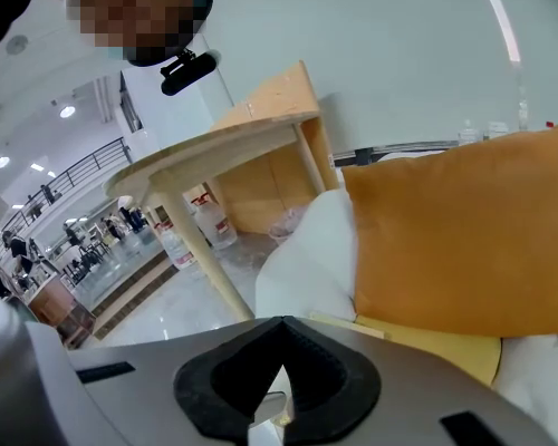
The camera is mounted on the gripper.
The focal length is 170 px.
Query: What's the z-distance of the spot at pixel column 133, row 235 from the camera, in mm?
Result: 3613 millimetres
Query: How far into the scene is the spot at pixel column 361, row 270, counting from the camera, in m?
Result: 0.352 metres
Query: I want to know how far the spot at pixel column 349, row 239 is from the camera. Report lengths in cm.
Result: 41.4 centimetres
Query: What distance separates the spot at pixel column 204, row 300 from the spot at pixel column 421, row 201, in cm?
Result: 121.0 centimetres
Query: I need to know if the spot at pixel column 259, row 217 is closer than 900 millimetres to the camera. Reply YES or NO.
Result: NO
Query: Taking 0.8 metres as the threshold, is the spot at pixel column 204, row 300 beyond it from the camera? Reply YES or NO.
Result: YES
